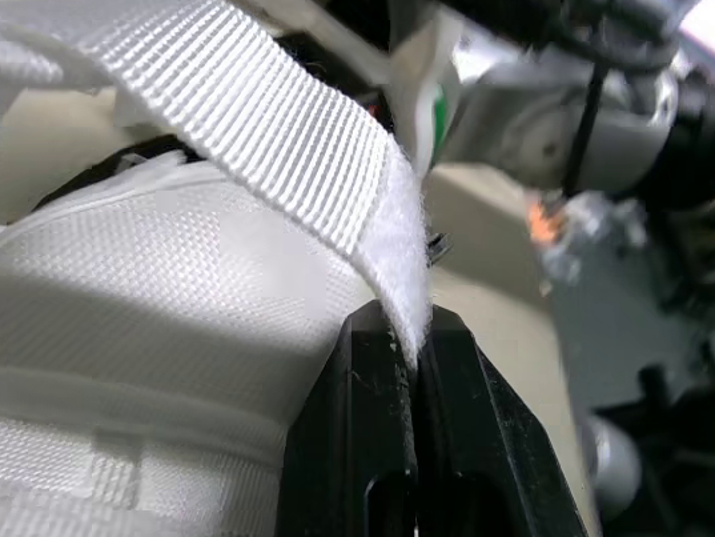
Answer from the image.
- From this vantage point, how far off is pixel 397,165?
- 8.2 cm
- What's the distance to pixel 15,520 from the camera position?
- 6.8 cm
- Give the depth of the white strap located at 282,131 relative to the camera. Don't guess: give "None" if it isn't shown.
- 7.0 cm
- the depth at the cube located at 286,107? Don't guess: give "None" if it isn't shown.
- None
